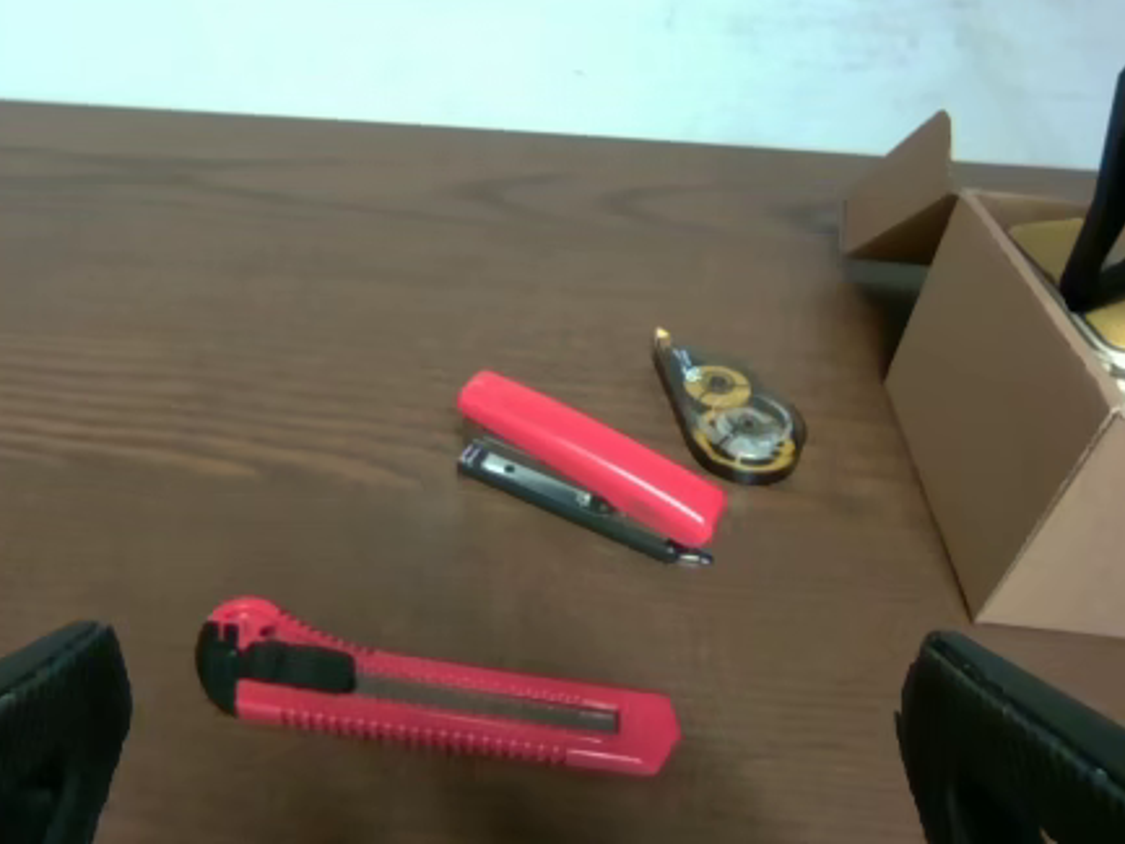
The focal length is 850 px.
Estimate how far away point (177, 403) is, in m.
0.355
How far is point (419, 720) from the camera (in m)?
0.242
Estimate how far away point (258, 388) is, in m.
0.365
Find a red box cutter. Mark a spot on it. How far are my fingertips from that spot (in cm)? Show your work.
Where the fingertips would meet: at (502, 677), depth ≈ 9.5 cm
Red box cutter: at (287, 676), depth ≈ 24.6 cm
Ahead = object depth − fingertip depth = 24.6 − 9.5 = 15.1 cm
Right of the fingertips ≈ -6.5 cm
Down from the fingertips ≈ 5.3 cm
Straight-line distance = √(ahead² + right² + down²) = √(15.1² + (-6.5)² + 5.3²) = 17.3 cm
